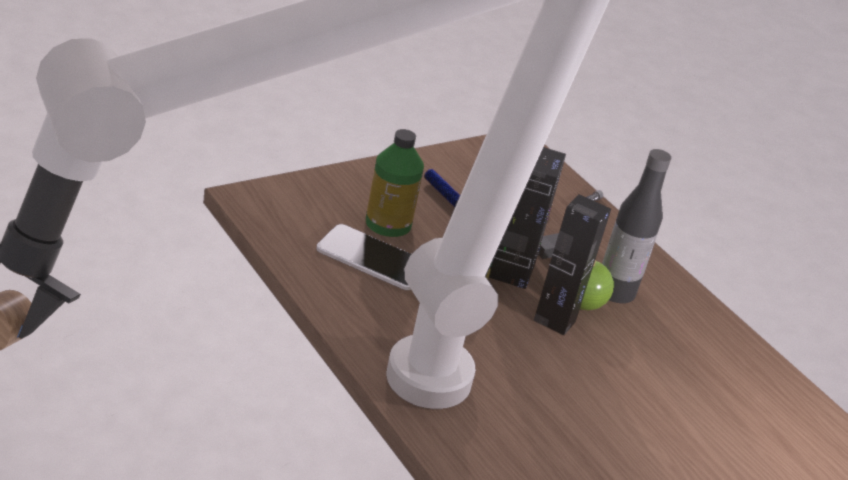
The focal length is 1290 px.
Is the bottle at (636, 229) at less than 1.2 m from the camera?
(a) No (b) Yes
(a)
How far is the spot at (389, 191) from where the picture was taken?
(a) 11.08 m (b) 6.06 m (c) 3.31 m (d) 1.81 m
(d)
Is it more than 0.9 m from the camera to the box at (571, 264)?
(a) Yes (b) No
(a)
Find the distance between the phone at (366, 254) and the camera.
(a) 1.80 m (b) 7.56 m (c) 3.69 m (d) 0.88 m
(a)
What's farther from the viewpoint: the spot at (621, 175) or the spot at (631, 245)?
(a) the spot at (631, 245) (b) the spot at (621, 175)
(b)
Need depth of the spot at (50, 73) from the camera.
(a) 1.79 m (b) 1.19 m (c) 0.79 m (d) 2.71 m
(b)
